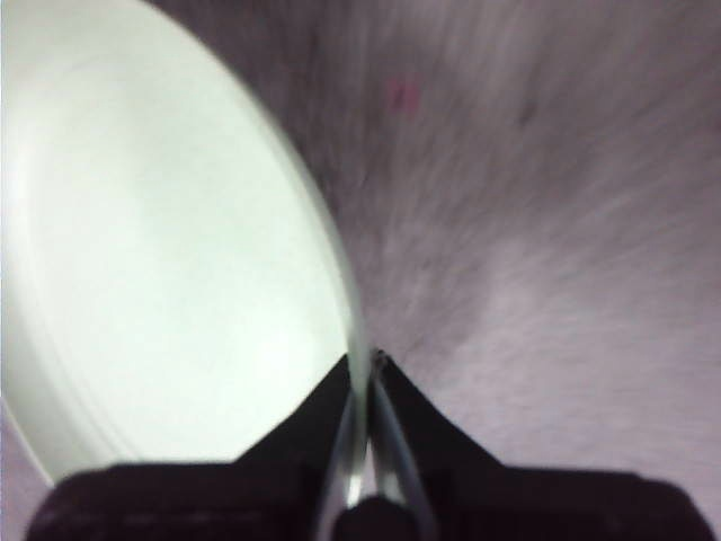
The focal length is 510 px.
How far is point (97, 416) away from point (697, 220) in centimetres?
22.6

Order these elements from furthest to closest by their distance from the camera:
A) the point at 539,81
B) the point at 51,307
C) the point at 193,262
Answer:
the point at 51,307
the point at 193,262
the point at 539,81

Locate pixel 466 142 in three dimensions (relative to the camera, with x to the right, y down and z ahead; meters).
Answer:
(0.031, -0.040, 0.161)

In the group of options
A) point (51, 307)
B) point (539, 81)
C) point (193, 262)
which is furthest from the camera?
point (51, 307)

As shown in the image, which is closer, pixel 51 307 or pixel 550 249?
pixel 550 249

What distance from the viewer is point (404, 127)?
164 mm

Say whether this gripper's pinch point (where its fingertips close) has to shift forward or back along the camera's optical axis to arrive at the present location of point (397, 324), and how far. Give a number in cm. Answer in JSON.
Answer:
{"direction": "forward", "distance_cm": 5.3}

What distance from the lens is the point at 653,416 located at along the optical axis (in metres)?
0.170

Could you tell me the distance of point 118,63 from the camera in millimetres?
150

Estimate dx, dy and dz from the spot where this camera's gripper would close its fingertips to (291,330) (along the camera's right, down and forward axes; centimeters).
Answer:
(-2.5, -0.6, 2.6)

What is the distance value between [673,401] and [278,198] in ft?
0.468

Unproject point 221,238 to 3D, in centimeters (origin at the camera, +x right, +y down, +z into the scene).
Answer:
(-4.7, -1.0, 16.3)

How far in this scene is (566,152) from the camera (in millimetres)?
154

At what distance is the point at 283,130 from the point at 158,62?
0.145 ft

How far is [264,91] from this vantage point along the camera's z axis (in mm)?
173

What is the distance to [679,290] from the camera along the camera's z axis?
0.515 ft

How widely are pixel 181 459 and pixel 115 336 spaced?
0.053m

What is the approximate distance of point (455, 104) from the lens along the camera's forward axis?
0.158 m

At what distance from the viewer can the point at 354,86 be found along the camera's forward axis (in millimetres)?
165

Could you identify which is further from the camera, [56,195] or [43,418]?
[43,418]

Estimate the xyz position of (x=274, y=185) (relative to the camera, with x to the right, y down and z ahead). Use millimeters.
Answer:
(-28, -24, 148)

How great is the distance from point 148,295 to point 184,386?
35 mm

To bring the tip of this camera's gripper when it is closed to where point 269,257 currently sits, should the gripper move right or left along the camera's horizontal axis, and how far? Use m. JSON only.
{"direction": "left", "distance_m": 0.031}

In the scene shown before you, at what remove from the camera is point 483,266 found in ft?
0.563

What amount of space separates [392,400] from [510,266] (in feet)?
0.273

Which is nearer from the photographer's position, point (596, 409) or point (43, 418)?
point (596, 409)

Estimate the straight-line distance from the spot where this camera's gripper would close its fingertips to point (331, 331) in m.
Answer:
0.022
